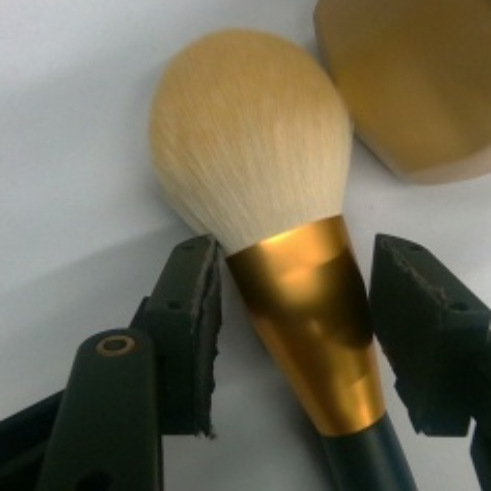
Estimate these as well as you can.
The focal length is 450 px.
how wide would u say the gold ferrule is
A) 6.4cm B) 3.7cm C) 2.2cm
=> C
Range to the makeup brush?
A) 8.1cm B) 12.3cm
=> A
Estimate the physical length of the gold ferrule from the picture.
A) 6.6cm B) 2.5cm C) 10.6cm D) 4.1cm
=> D
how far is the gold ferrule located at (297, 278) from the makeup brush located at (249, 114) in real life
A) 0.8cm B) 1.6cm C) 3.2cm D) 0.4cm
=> C
